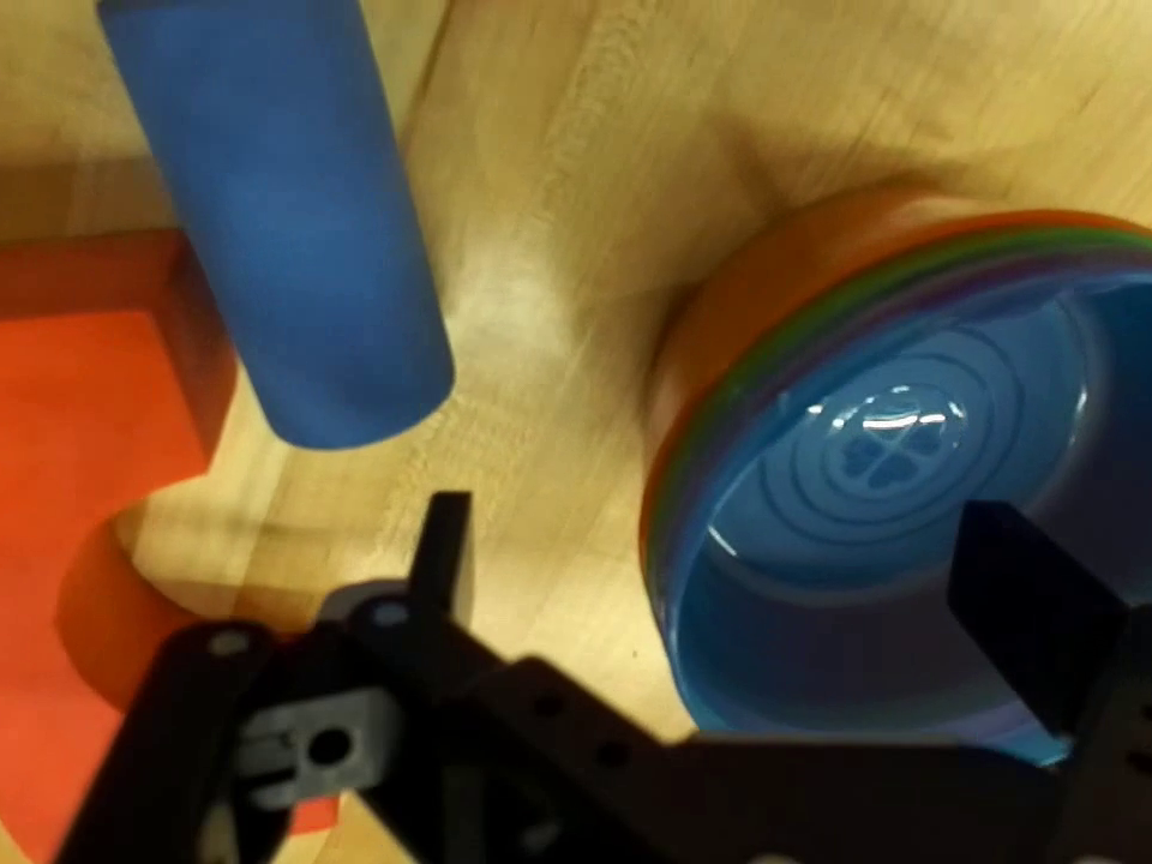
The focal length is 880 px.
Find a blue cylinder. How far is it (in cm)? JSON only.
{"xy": [249, 73], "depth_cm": 12.6}
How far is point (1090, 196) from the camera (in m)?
0.193
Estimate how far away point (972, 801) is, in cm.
8.6
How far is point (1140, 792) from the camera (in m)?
0.078
